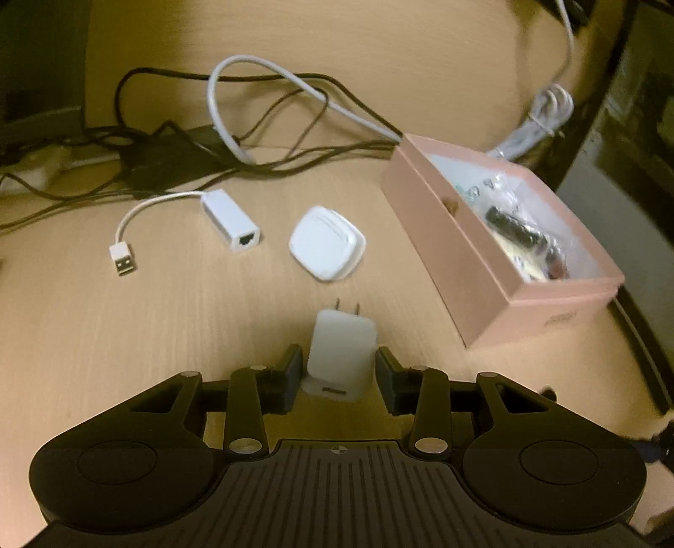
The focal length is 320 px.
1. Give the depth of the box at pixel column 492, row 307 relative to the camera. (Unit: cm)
roughly 18.0cm
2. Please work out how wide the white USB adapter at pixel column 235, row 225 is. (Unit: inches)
roughly 0.9in
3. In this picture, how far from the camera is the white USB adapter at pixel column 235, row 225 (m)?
roughly 0.211m
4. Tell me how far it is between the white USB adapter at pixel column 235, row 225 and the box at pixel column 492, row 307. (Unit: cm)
roughly 18.0cm
